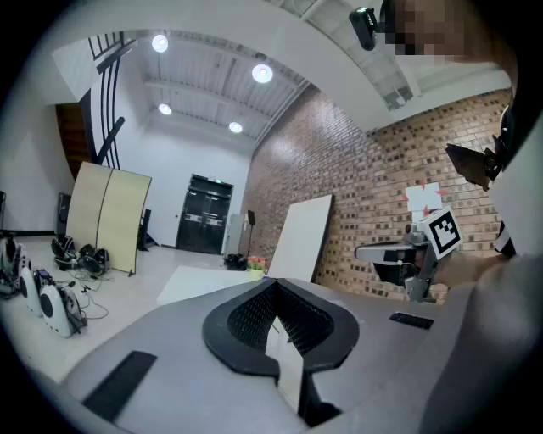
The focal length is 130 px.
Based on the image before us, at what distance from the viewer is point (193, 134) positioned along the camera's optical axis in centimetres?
492.8

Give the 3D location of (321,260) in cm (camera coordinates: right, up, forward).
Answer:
(61.5, -58.5, 153.2)

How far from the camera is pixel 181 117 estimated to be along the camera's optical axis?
4.456m

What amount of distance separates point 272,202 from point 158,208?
4762mm

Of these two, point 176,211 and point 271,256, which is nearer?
point 271,256

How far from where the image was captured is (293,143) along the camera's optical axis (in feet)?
9.305

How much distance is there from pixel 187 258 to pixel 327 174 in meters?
4.736

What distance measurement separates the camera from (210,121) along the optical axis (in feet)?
16.926

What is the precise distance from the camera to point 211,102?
4.064 meters

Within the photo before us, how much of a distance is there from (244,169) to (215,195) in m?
1.980

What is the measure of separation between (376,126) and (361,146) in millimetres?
304

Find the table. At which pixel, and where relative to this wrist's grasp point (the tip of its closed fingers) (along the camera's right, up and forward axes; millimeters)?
(198, 285), offset (-489, -399, 585)

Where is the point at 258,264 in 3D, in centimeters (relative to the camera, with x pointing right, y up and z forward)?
(-13.7, -43.6, 109.0)

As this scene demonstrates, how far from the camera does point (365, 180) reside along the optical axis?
1219mm

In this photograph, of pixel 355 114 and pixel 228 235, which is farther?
pixel 228 235

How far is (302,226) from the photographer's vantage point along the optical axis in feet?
5.844

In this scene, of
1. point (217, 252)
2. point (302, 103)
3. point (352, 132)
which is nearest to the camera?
point (352, 132)

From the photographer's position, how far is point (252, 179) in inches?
209.03
